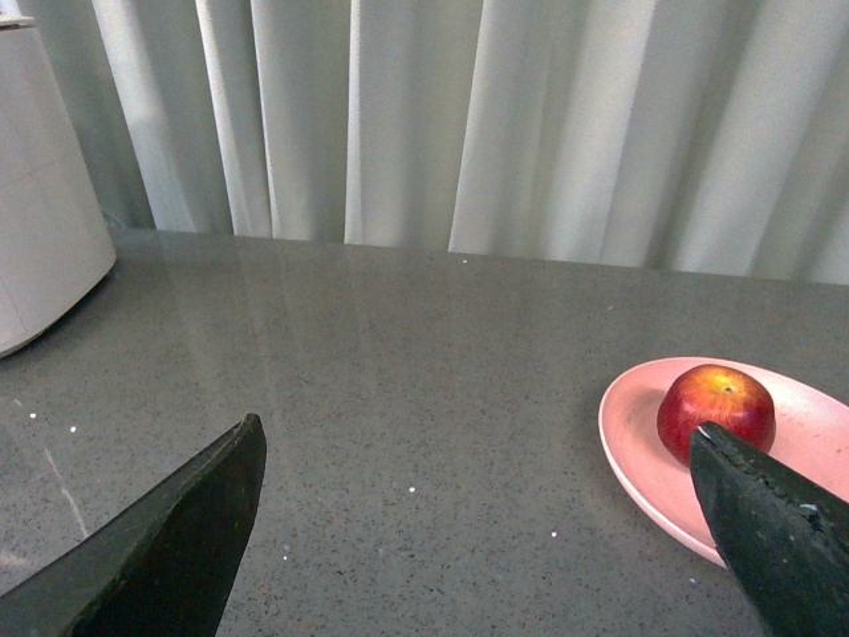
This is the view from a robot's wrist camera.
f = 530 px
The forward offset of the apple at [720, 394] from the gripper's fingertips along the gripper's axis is 219 millimetres.
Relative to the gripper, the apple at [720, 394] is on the right.
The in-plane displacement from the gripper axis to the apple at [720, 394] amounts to 201 millimetres right and 158 millimetres down.
